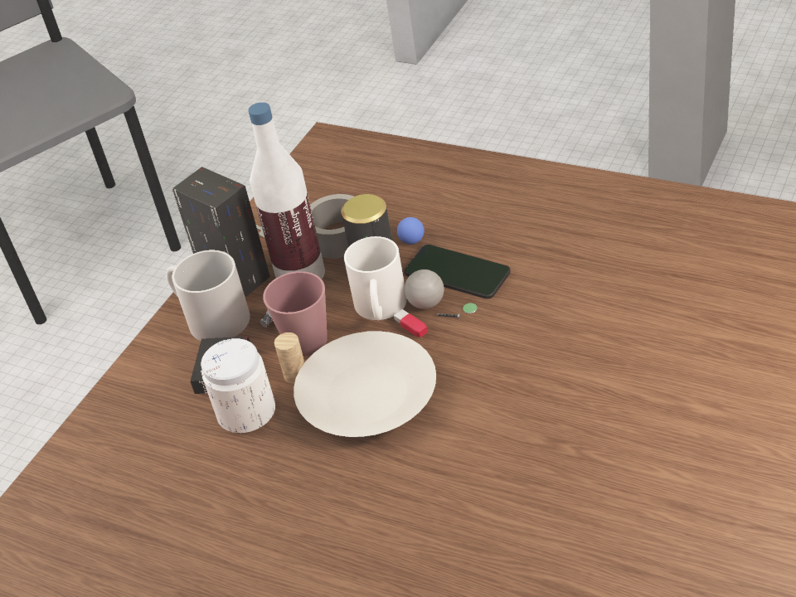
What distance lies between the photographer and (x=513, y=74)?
11.274ft

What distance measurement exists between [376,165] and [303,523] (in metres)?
0.73

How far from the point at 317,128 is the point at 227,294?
1.711ft

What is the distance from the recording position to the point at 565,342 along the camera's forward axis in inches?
64.40

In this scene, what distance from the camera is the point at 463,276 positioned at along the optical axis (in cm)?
175.1

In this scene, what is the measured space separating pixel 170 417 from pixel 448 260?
0.47 meters

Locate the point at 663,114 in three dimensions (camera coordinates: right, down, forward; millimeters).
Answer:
(630, -436, 2827)

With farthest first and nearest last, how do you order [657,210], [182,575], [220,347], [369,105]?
1. [369,105]
2. [657,210]
3. [220,347]
4. [182,575]

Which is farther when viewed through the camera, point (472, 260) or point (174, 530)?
point (472, 260)

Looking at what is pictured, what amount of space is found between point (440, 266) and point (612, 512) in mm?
505

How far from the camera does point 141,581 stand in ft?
4.71

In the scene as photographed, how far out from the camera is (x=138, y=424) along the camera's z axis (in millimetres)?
1630

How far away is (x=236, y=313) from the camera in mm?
1716

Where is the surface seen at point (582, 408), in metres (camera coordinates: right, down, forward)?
(0.239, 0.142, 1.545)

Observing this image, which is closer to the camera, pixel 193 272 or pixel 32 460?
pixel 32 460

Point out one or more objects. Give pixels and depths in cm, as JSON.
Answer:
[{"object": "box", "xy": [222, 223], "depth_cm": 169.5}, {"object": "jar", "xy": [237, 385], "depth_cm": 153.0}]

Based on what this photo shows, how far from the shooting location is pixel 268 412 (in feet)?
5.21

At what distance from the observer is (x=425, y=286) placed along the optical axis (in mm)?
1684
